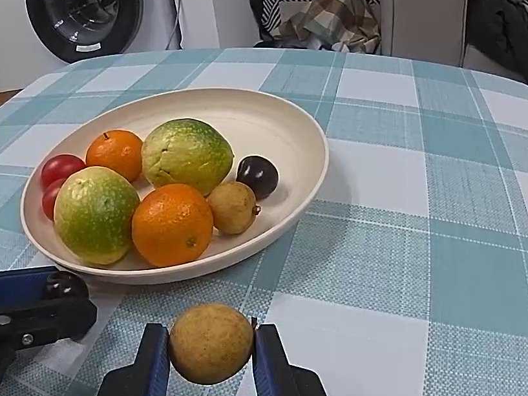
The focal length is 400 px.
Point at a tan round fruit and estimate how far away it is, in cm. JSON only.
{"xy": [212, 342], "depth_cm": 11.5}
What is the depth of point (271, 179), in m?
0.24
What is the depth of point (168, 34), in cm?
128.4
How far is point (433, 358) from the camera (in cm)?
16.0
